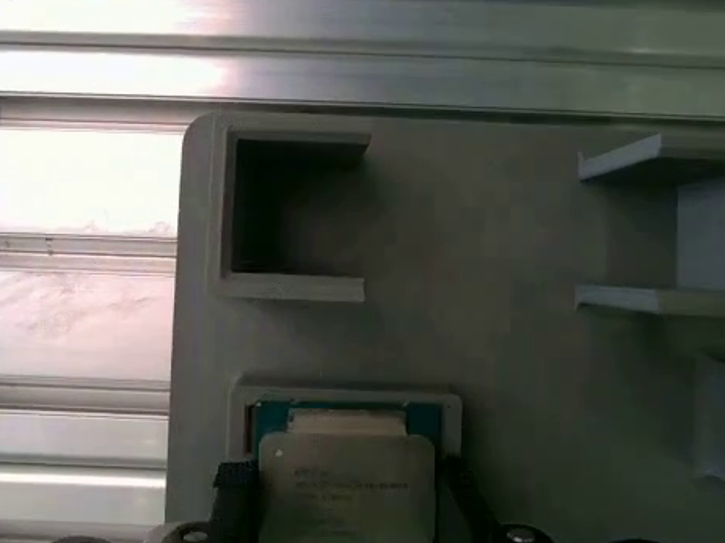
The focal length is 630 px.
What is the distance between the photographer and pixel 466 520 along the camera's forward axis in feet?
0.427

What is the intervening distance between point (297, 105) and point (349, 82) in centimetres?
1.6

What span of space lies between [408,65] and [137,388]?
11.9cm

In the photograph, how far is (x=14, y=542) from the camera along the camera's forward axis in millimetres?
170

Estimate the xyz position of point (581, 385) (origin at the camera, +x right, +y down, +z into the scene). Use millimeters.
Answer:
(58, 30, 174)

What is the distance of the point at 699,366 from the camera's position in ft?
0.579

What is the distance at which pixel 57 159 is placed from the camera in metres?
0.167

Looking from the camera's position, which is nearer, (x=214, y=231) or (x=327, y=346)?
(x=214, y=231)

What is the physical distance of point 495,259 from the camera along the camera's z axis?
0.562 feet

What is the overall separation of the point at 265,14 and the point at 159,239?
70mm

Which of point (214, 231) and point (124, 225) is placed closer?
point (214, 231)

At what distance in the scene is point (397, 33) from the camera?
17.5 cm

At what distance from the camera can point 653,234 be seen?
175mm

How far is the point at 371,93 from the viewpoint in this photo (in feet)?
0.572

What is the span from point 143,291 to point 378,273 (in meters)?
0.066

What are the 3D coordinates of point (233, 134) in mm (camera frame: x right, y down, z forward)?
(-28, -29, 130)
